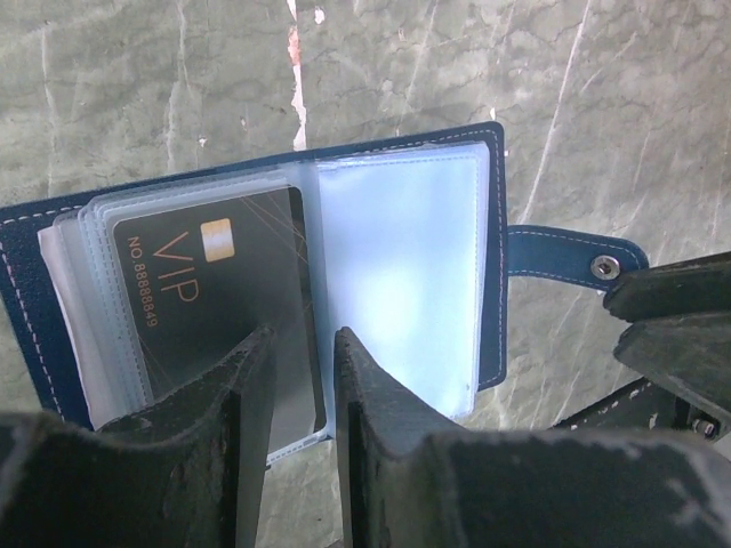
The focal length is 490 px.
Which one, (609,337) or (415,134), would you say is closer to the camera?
(415,134)

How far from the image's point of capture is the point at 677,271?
5.75 inches

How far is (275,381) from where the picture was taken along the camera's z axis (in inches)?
6.11

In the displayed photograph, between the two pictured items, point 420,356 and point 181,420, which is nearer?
point 181,420

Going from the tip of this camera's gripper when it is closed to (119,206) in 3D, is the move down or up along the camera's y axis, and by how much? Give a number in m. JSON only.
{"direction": "up", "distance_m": 0.035}

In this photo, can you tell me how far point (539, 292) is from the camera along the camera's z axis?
0.239 meters

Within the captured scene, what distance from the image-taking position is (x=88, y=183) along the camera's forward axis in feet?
0.392

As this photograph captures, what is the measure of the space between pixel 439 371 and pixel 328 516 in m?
0.074

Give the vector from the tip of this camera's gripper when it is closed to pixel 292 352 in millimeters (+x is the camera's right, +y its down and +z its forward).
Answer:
(-4, 7, 8)

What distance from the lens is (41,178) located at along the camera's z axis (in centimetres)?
11.3

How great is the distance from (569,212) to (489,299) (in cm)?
7.8

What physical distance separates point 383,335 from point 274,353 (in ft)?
0.133

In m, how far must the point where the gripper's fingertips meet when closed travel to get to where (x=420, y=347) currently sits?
0.049

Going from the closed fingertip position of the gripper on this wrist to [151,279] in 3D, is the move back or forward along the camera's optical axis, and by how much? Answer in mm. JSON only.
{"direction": "back", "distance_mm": 23}

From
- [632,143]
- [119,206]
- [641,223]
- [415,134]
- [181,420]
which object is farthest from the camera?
[641,223]

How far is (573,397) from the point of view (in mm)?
280

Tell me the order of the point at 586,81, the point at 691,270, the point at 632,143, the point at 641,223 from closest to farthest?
1. the point at 691,270
2. the point at 586,81
3. the point at 632,143
4. the point at 641,223

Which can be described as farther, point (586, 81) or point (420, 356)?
point (586, 81)

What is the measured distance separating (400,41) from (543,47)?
7.3 cm

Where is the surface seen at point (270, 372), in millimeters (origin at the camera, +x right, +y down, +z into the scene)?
(-27, 28, 137)

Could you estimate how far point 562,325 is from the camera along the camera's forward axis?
0.842 feet

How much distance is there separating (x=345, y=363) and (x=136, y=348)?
0.059 m

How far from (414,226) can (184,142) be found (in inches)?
2.97

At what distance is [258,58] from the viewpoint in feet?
0.453

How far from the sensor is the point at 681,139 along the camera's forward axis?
28.1 centimetres

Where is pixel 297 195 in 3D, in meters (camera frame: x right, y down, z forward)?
(-0.020, -0.023, 0.145)

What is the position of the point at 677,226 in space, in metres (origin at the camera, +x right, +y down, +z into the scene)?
(0.181, -0.028, 0.301)
